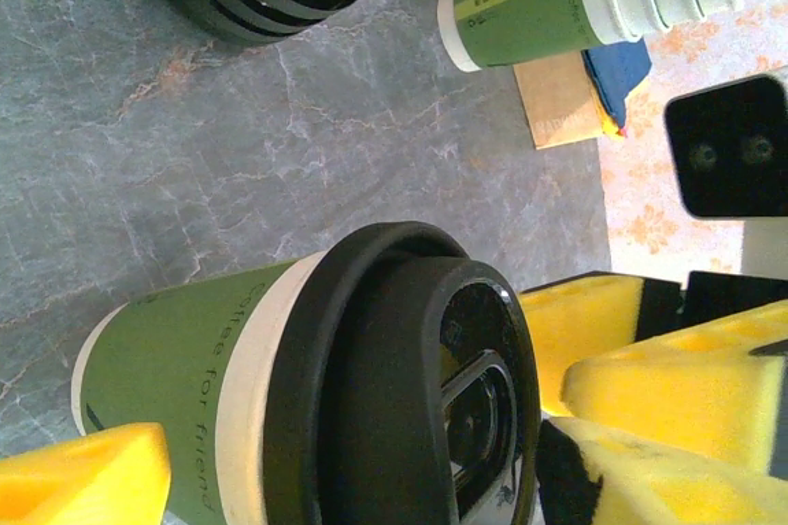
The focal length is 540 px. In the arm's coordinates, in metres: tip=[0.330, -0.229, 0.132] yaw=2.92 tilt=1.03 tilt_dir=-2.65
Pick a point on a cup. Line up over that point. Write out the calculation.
Cup: at (341, 394)
Where the gripper would land: (349, 447)
Gap right in the image ≈ -0.004 m
Gap up in the image ≈ 0.009 m
Image right, in the arm's axes = (cos(yaw), sin(yaw)) = (cos(2.92), sin(2.92)) = (-0.976, 0.220)
Image up, in the arm's axes = (-sin(yaw), cos(yaw)) = (-0.220, -0.976)
Move = gap right * image right + gap up * image up = -0.004 * (-0.976, 0.220) + 0.009 * (-0.220, -0.976) = (0.002, -0.010) m
Goal = tip + move = (0.330, -0.229) + (0.002, -0.010) = (0.332, -0.239) m
Length of the move = sqrt(0.002^2 + (-0.010)^2) = 0.010 m
Lined up to begin with (within 0.02 m)? 0.010 < 0.02, so yes
